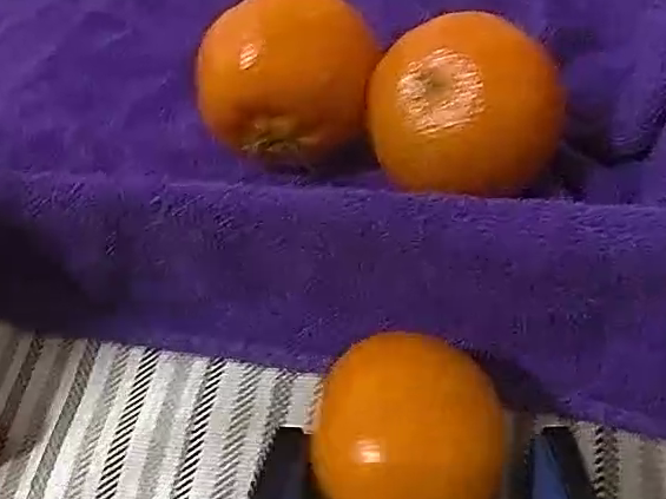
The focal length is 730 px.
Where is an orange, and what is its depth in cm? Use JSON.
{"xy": [408, 438], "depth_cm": 10.6}
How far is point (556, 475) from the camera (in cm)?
10.6
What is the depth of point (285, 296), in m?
0.13
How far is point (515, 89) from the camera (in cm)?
14.1
